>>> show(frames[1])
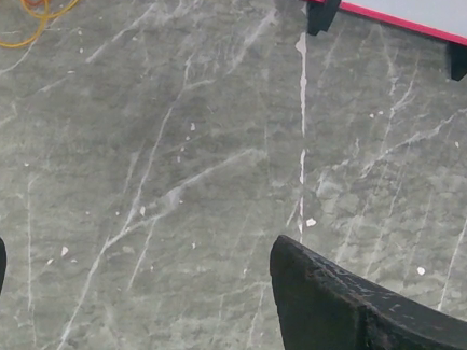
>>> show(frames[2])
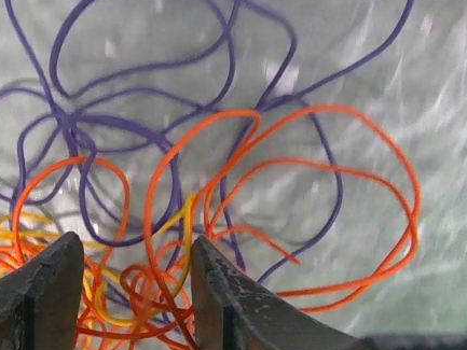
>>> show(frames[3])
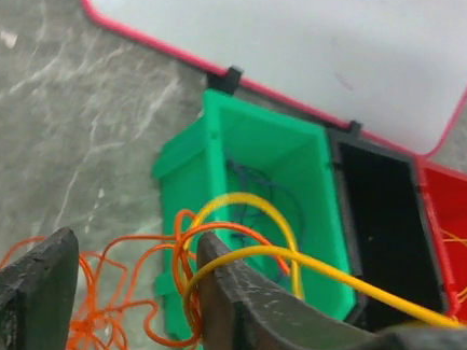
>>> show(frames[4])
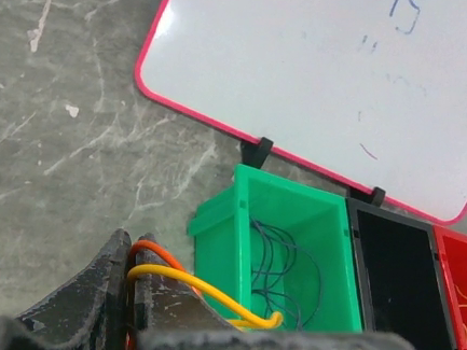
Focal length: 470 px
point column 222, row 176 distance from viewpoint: 472 mm
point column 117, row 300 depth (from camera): 90 mm
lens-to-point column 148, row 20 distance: 496 mm
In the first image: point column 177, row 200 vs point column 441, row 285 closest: Point column 177, row 200
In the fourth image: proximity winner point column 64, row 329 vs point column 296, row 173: Point column 64, row 329
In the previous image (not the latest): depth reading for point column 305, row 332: 76 mm
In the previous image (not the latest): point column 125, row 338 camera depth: 305 mm
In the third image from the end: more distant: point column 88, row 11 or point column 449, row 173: Point column 449, row 173
